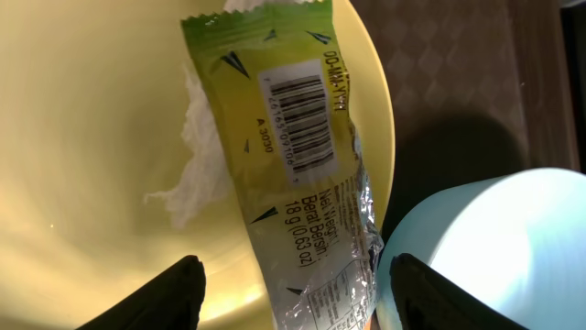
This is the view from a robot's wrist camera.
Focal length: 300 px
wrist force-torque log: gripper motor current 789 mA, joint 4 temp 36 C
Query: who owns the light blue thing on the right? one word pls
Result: Unknown
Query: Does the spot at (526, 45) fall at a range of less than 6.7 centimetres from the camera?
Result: no
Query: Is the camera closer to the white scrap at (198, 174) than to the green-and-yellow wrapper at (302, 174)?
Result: no
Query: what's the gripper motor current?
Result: The gripper motor current is 789 mA.
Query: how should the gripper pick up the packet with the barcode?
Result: Pinch gently, don't crush it
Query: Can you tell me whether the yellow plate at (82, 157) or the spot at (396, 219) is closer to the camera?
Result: yellow plate at (82, 157)
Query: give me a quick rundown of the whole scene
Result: A green and yellow packet with a barcode lies across a pale yellow dish, next to a crumpled white scrap. A light blue, rounded object sits at the right, over a dark patterned surface. Two dark gripper fingertips show at the bottom edge.
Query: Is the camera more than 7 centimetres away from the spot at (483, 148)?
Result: yes
